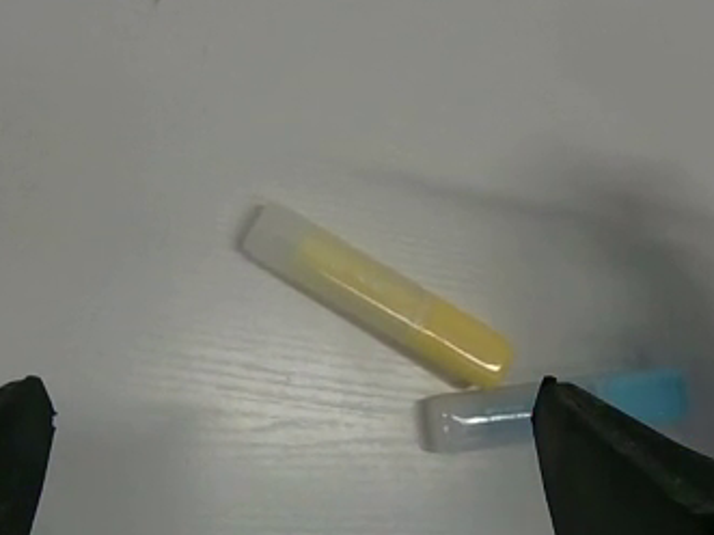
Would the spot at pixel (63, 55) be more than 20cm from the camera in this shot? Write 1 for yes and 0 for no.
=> 1
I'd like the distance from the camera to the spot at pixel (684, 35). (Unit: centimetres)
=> 42.3cm
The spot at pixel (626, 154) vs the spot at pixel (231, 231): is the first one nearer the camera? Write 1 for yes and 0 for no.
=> 0
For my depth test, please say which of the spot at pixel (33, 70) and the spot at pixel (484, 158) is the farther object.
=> the spot at pixel (484, 158)
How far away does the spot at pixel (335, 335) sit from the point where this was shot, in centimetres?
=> 33.7cm
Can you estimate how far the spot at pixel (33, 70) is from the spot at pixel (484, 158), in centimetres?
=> 18.8cm
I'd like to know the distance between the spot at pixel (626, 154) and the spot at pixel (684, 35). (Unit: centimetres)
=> 7.4cm
